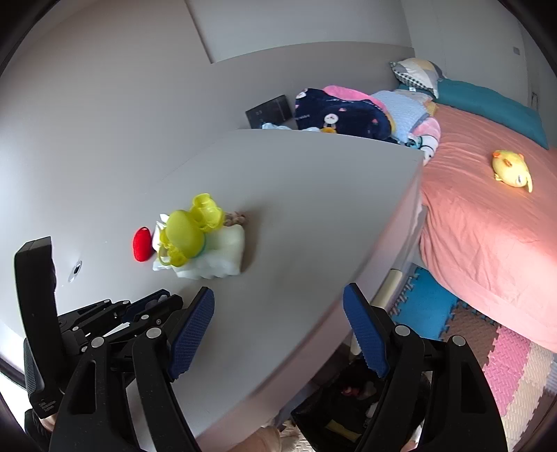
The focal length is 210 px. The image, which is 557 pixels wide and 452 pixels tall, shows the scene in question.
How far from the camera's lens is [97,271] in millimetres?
295

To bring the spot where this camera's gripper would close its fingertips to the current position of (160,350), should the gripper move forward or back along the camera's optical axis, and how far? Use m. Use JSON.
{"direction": "back", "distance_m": 0.063}

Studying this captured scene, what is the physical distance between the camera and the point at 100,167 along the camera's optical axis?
34.6 cm

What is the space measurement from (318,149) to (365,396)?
0.80 meters

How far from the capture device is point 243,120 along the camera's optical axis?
567 millimetres

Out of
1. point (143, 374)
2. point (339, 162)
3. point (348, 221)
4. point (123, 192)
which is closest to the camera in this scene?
point (143, 374)

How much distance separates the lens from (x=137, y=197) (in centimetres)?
44.5

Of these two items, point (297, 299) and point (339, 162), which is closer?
point (297, 299)

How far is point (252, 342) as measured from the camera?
153 mm

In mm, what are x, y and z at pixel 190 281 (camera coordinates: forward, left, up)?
(215, 96, -51)

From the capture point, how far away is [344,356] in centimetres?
70.3

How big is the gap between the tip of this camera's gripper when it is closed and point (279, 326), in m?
0.04

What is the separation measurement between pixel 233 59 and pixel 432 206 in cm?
76.1

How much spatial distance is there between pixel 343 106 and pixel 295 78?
10.17 inches

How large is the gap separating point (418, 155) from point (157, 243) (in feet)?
1.28

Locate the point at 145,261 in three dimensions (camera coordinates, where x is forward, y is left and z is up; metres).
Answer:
(0.263, 0.191, -0.040)

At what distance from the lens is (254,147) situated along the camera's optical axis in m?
0.41

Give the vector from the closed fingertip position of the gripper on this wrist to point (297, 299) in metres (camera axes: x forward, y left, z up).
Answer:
(0.040, -0.014, -0.017)

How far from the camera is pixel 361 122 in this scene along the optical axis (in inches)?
18.33

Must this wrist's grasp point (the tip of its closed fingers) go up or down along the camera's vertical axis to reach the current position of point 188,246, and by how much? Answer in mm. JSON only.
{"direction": "up", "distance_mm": 25}

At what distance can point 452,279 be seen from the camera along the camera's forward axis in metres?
0.62

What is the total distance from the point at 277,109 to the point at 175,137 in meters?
0.35

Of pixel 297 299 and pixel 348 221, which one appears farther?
pixel 348 221

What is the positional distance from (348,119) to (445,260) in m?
0.60

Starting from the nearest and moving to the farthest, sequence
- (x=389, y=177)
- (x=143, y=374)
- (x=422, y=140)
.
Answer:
(x=143, y=374) → (x=389, y=177) → (x=422, y=140)

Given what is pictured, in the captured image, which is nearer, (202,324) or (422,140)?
(202,324)

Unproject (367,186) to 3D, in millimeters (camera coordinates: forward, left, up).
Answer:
(237, -107, 57)
